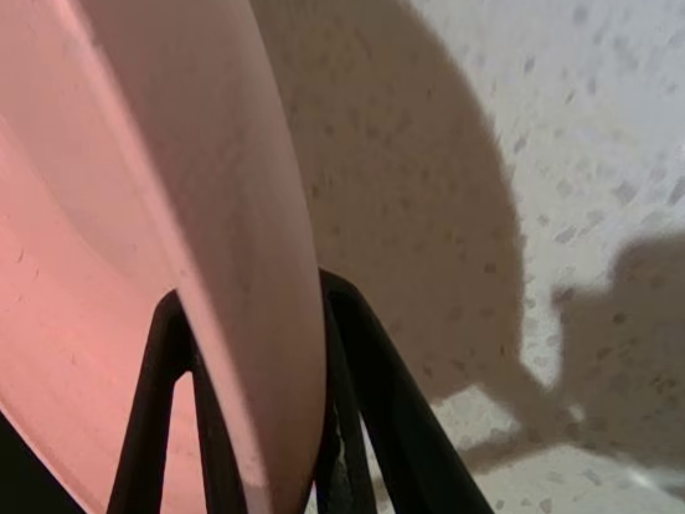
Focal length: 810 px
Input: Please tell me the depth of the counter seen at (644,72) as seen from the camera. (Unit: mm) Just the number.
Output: 178
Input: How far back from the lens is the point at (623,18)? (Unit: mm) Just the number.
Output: 181
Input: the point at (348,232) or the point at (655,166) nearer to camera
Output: point at (655,166)
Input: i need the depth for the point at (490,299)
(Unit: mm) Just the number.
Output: 192
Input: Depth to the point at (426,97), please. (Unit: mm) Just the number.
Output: 207
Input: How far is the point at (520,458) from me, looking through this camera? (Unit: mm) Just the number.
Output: 184
